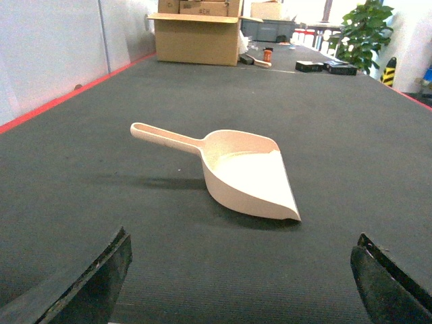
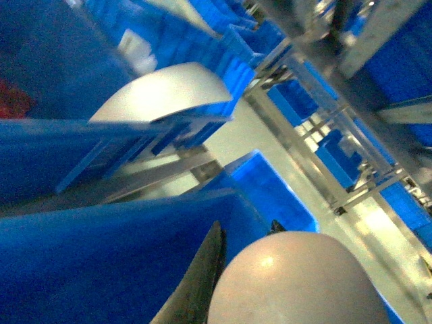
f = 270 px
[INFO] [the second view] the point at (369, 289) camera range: 75 millimetres
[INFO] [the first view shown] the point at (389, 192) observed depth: 488 millimetres
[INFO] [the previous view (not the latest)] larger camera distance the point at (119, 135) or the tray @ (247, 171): the point at (119, 135)
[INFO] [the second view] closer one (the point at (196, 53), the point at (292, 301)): the point at (292, 301)
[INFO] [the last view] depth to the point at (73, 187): 412 millimetres
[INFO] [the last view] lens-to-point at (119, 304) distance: 367 millimetres
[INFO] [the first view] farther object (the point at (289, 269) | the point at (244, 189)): the point at (244, 189)
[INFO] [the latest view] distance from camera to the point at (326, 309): 67 millimetres
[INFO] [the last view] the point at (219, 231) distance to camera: 94 millimetres
